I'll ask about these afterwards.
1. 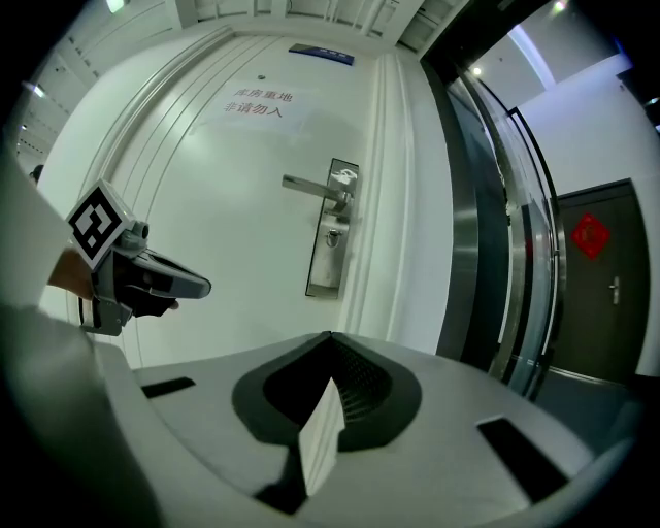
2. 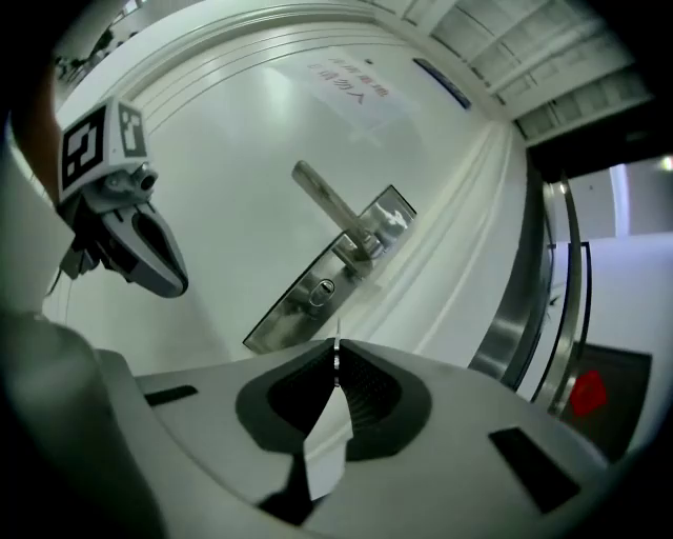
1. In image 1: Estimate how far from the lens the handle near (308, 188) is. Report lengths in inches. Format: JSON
{"result_in": 10.4}
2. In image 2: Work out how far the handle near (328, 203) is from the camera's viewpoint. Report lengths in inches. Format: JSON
{"result_in": 6.0}
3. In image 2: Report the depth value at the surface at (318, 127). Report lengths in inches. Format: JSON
{"result_in": 8.5}
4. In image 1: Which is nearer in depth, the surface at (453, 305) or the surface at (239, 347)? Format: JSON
{"result": "surface at (239, 347)"}
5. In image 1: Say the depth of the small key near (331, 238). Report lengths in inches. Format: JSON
{"result_in": 12.9}
